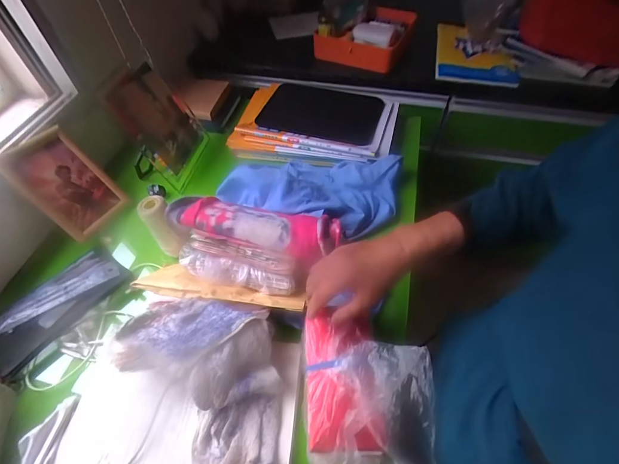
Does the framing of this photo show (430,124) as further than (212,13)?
No

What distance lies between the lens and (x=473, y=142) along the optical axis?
3.474 feet

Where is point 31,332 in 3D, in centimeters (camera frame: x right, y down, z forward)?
(-42.7, 15.5, 52.3)

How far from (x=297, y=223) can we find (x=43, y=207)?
0.464m

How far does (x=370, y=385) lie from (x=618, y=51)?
3.545ft

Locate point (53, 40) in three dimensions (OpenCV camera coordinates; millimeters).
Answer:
(-502, -376, 667)

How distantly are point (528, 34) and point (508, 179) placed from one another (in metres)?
0.870

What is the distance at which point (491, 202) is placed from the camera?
41.4cm

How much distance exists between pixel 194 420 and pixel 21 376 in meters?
0.283

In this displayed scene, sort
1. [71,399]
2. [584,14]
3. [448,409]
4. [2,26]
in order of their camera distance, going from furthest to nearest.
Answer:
[584,14] → [2,26] → [71,399] → [448,409]

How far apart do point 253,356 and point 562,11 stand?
1.178m

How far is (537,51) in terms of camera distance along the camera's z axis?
0.971 m

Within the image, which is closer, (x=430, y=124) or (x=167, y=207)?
(x=167, y=207)

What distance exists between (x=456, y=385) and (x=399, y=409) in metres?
0.071

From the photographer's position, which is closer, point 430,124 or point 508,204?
point 508,204

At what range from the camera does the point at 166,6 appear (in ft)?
4.079

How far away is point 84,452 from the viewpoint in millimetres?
419

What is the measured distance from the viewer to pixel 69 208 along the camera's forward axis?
62.6cm

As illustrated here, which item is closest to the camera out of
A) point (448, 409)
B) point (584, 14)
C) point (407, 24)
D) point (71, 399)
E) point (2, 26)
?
point (448, 409)

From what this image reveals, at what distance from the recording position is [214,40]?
1398mm

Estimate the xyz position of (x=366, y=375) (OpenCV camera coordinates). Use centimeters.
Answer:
(6.8, 17.0, 40.4)

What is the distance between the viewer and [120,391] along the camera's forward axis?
47.1cm

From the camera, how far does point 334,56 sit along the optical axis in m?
1.082
